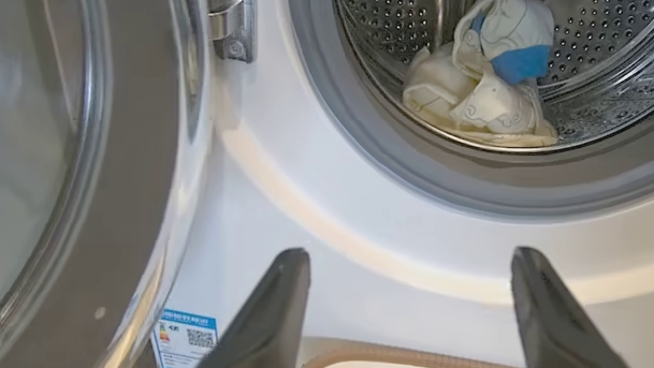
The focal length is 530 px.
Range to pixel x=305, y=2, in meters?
0.330 m or so.
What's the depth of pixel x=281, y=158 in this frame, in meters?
0.403 m.
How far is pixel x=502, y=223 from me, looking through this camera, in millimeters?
About 399 mm.
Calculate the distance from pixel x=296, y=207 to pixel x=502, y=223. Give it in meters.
My estimate is 0.161 m.
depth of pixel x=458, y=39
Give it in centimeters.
Roughly 48.5 cm.
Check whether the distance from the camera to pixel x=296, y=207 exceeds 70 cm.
no
